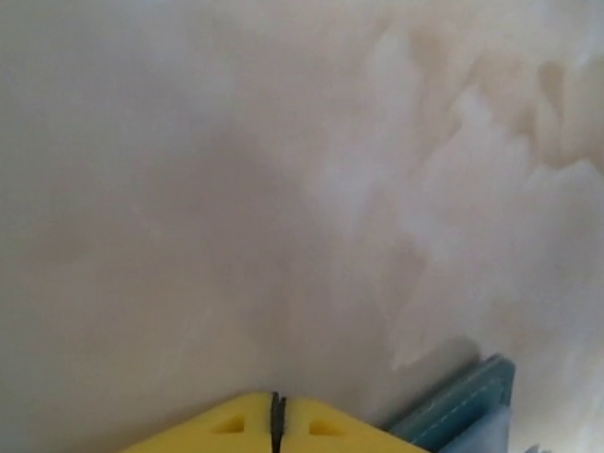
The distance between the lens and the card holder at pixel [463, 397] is 0.12 metres.
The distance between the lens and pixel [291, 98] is 0.08 metres.
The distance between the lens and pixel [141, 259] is 0.07 metres.
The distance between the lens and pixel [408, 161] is 0.10 metres.
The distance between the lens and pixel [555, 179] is 0.13 metres.
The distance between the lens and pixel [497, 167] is 0.11 metres.
